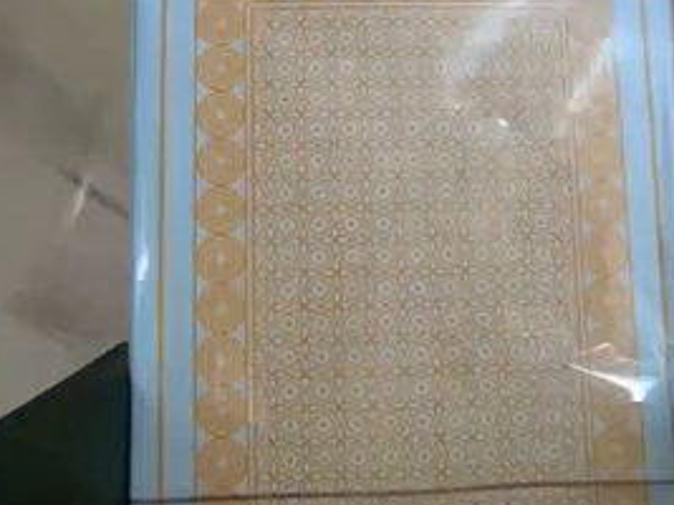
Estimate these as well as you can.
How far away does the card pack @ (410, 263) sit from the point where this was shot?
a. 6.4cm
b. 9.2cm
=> b.
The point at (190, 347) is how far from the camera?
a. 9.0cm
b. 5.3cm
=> a.
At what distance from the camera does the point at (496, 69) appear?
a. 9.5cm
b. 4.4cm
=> a.
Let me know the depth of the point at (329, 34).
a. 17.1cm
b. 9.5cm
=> b.
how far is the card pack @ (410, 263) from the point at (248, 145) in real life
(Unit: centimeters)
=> 2.3cm
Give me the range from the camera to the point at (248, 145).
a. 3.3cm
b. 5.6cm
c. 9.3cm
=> c.
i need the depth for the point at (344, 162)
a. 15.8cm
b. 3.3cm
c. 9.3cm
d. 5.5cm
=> c.
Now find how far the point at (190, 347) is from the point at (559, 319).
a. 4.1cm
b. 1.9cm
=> a.
